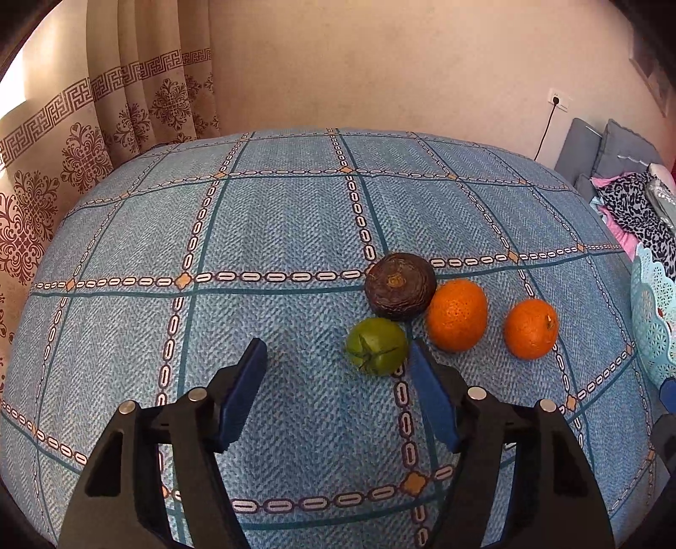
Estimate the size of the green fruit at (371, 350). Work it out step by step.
Physical span ~ 2.7 cm
Edge pixels: (357, 365), (398, 325)
Span in the image = sqrt((398 - 357)**2 + (365 - 325)**2) = 57 px
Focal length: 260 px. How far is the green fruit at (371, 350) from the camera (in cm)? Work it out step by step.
Depth = focal length * physical span / span in the image = 260 * 2.7 / 57 = 12.3 cm
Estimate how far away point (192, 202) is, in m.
0.201
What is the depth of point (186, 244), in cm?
17.1
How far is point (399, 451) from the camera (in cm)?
10.2
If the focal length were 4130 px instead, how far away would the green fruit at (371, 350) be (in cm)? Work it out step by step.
Depth = focal length * physical span / span in the image = 4130 * 2.7 / 57 = 195.6 cm
